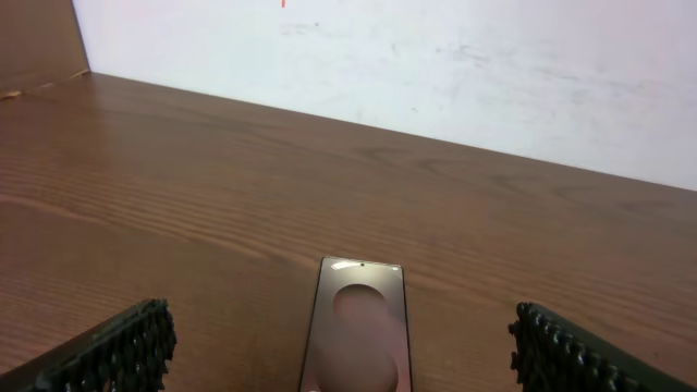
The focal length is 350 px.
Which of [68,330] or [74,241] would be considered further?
[74,241]

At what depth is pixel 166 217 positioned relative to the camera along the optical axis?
13.74 inches

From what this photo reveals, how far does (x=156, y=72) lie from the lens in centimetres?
58.8

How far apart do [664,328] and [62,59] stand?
869mm

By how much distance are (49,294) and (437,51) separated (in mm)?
526

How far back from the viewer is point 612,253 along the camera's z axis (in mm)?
415

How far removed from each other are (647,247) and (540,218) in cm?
13.2

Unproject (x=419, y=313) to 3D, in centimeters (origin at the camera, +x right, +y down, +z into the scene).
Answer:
(5.8, 9.8, 30.0)

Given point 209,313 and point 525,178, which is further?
point 525,178

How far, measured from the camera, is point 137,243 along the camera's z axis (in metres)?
0.315

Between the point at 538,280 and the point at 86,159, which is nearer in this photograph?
the point at 538,280

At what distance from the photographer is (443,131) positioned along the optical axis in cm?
58.8

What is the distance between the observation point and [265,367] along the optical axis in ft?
0.794

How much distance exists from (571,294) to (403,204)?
0.640ft

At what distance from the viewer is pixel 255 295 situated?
0.947ft

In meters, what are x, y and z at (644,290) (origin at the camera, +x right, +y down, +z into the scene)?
(0.308, 0.098, 0.369)

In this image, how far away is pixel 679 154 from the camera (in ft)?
1.885
